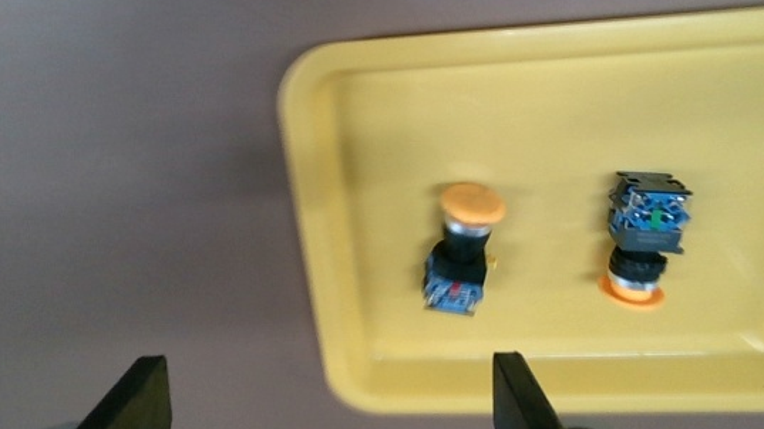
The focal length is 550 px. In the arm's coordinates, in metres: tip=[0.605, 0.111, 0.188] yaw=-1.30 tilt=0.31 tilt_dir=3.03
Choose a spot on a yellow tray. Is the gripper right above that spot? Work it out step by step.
Yellow tray: at (703, 97)
Spot straight below the gripper: (382, 141)
Offset right in the image ≈ 0.179 m
Offset up in the image ≈ 0.031 m
Image right, in the arm's axes = (cos(yaw), sin(yaw)) = (cos(-1.30), sin(-1.30)) = (0.267, -0.964)
Image up, in the arm's axes = (-sin(yaw), cos(yaw)) = (0.964, 0.267)
Move = offset right × image right + offset up × image up = 0.179 × (0.267, -0.964) + 0.031 × (0.964, 0.267) = (0.078, -0.164) m
Goal = tip + move = (0.605, 0.111) + (0.078, -0.164) = (0.683, -0.053) m
Distance to move = √(0.078² + (-0.164)²) = 0.182 m
Lined up (within 0.02 m)? 0.182 ≥ 0.02, so no
